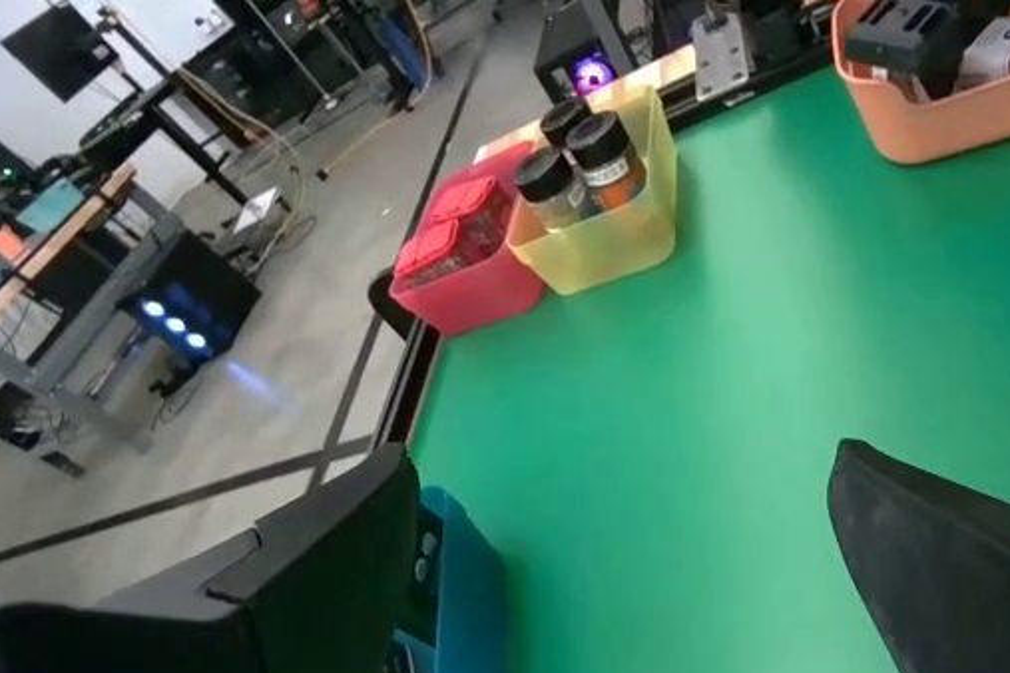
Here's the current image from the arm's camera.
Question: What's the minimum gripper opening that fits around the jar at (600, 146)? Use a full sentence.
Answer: The jar at (600, 146) measures 41 mm across.

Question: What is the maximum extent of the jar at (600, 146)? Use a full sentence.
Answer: From one end to the other, the jar at (600, 146) is roughly 68 mm.

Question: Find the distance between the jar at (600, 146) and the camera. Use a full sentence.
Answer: The jar at (600, 146) appears at a camera distance of 471 mm.

